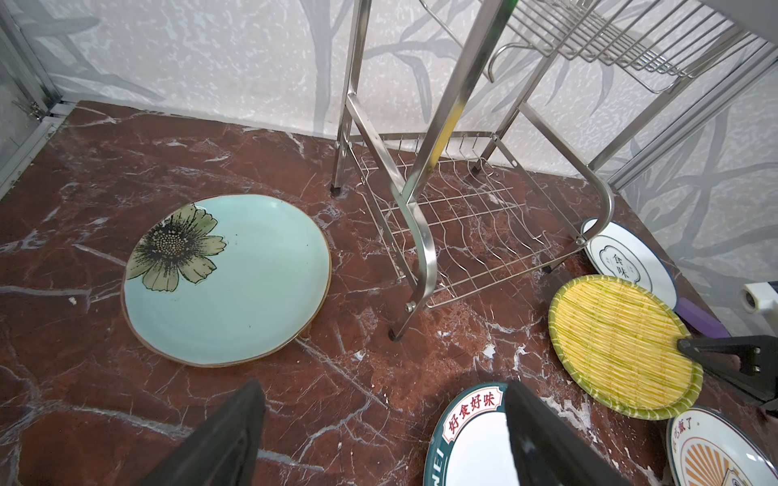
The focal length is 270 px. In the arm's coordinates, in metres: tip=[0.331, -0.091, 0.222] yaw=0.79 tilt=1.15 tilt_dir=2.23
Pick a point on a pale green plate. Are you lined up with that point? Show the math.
Pale green plate: at (235, 286)
Going straight down, the gripper lands at: (318, 447)
Offset right in the image ≈ -0.113 m
Offset up in the image ≈ 0.135 m
Image right, in the arm's axes = (cos(yaw), sin(yaw)) = (cos(0.79), sin(0.79)) = (0.704, 0.710)
Image up, in the arm's axes = (-sin(yaw), cos(yaw)) = (-0.710, 0.704)
Move = offset right × image right + offset up × image up = -0.113 × (0.704, 0.710) + 0.135 × (-0.710, 0.704) = (-0.175, 0.015) m
Target = tip + move = (0.331, -0.091) + (-0.175, 0.015) = (0.156, -0.076) m
Distance to move = √((-0.175)² + 0.015²) = 0.176 m
Lined up (within 0.02 m)? 0.176 ≥ 0.02, so no
